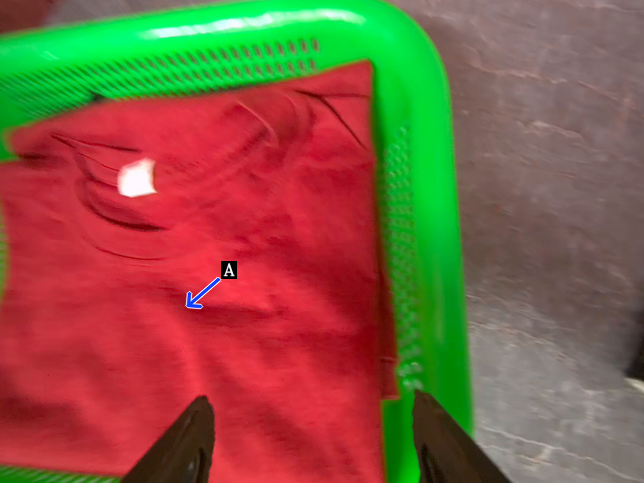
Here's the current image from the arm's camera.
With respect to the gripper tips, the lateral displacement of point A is 0.080 m left.
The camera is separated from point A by 0.193 m.
